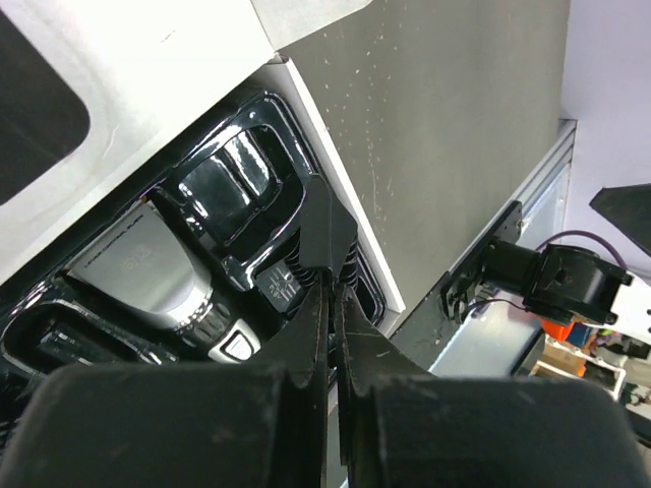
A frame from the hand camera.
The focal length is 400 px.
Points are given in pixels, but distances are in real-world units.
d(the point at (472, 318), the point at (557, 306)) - 161 millimeters
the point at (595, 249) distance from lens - 720 millimeters
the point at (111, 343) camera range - 160 millimeters
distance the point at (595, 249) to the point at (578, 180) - 131 millimeters
